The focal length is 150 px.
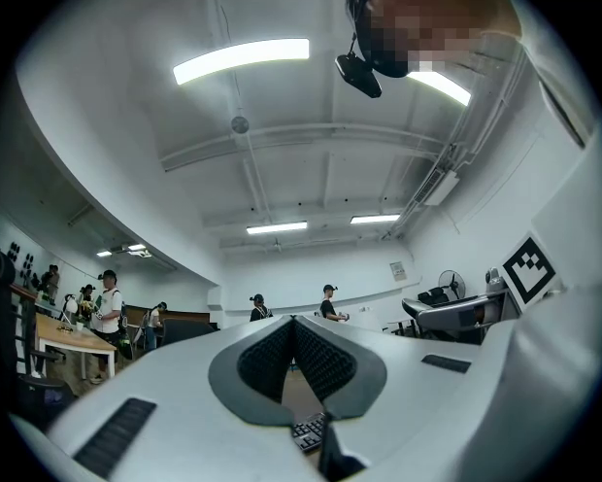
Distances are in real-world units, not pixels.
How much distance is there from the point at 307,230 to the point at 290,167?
1931 mm

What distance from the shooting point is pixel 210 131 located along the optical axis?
176.2 centimetres

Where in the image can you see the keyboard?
(308,433)

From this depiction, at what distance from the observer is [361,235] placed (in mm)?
4172

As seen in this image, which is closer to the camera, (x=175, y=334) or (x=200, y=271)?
(x=175, y=334)

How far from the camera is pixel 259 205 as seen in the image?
3.056 m

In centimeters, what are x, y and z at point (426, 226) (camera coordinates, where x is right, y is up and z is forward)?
(379.5, 43.3, 364.2)

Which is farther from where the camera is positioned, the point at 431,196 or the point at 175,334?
the point at 431,196

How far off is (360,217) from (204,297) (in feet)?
15.449

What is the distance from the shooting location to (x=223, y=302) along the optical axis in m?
3.571

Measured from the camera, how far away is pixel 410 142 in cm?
218.2

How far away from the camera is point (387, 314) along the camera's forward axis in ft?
11.665

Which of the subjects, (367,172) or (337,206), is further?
(337,206)

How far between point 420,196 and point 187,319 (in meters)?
7.026

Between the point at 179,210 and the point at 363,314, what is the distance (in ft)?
10.887

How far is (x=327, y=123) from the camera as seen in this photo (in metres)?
1.863

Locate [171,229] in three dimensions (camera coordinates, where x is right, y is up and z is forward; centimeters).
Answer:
(-233.8, 20.9, 211.9)

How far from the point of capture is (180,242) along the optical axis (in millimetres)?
2349
